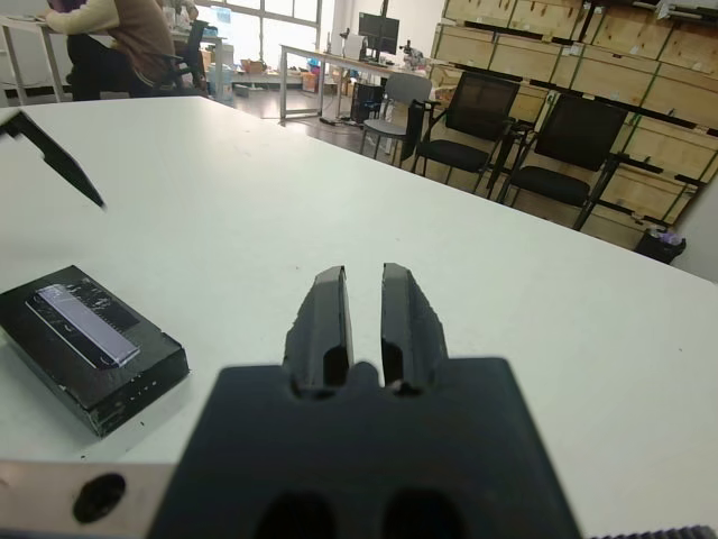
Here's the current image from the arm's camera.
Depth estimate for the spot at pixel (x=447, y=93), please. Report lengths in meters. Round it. 2.46 m
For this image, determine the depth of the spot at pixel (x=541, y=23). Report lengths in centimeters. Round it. 224 cm
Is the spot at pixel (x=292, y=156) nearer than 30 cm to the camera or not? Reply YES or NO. NO
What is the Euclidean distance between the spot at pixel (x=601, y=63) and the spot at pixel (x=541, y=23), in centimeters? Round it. 56 cm
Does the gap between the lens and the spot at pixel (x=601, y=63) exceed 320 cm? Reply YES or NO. NO
